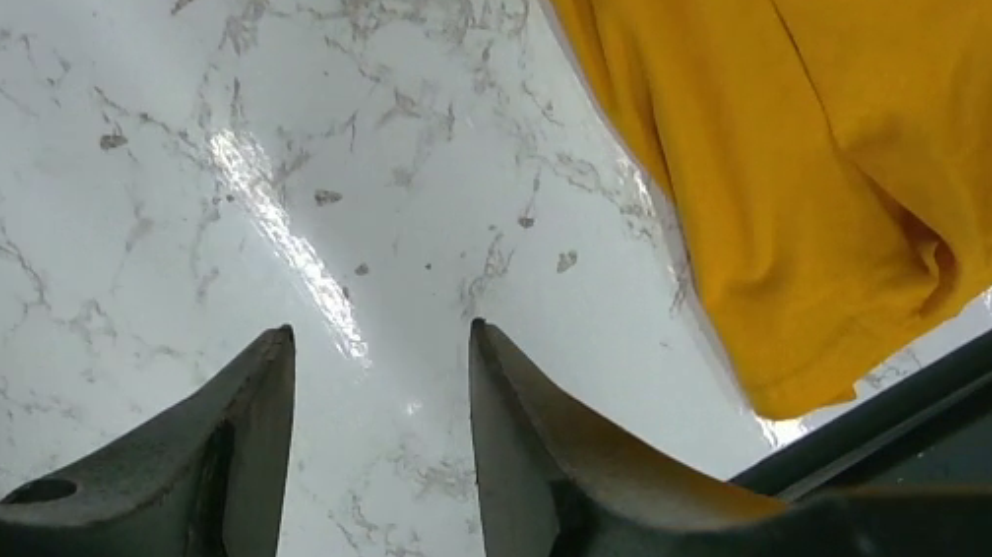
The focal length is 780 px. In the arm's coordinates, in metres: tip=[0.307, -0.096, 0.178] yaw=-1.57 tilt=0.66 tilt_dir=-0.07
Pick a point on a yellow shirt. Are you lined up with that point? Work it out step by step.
Yellow shirt: pixel (770, 65)
Going straight down, the gripper lands at: (361, 198)
Gap right in the picture ≈ 0.162 m
Gap up in the picture ≈ 0.052 m
Picture right, in the arm's axes = (cos(yaw), sin(yaw)) = (cos(-1.57), sin(-1.57)) = (0.001, -1.000)
Picture up, in the arm's axes = (-sin(yaw), cos(yaw)) = (1.000, 0.001)
Move = gap right × picture right + gap up × picture up = 0.162 × (0.001, -1.000) + 0.052 × (1.000, 0.001) = (0.052, -0.162) m
Goal = tip + move = (0.307, -0.096) + (0.052, -0.162) = (0.359, -0.258) m
Distance to move = √(0.052² + (-0.162)²) = 0.170 m
Lined up (within 0.02 m)? 0.170 ≥ 0.02, so no
